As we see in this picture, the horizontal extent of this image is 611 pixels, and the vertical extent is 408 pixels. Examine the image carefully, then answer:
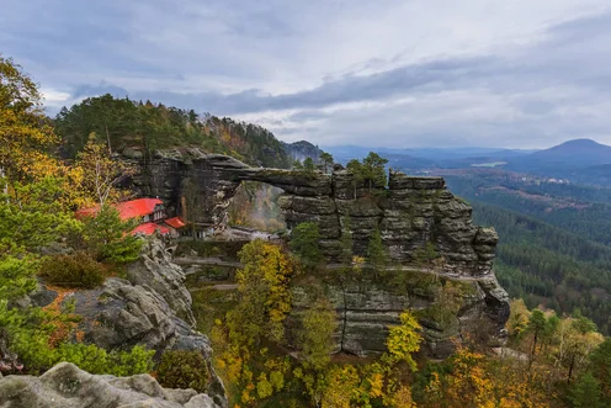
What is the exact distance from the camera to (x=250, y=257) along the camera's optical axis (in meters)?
41.8

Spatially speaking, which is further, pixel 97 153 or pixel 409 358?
pixel 409 358

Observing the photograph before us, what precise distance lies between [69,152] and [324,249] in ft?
167

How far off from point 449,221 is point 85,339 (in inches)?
1726

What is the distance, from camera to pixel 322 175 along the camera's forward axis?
158 ft

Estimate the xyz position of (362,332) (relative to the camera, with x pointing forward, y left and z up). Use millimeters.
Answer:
(43020, -7932, -17692)

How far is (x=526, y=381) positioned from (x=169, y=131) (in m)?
64.6

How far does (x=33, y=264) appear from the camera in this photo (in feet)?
37.6

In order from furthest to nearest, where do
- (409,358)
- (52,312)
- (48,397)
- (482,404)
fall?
1. (409,358)
2. (482,404)
3. (52,312)
4. (48,397)

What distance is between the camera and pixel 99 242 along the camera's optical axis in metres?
19.9

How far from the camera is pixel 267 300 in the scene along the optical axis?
4258 cm

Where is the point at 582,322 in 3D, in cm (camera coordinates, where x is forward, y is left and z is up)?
(3892, -3469, -1487)

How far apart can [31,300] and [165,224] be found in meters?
42.8

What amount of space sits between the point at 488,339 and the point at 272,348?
29636mm

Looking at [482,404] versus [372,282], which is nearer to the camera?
[482,404]

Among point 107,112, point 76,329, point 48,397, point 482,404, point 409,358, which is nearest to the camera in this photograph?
point 48,397

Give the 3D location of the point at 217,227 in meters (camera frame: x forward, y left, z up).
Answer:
(58.18, 16.21, -4.41)

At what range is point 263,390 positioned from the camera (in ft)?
121

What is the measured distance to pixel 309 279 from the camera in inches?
1768

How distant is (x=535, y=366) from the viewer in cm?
3690

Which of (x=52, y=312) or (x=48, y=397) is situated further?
(x=52, y=312)

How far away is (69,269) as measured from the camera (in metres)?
16.1

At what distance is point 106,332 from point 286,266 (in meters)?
32.1
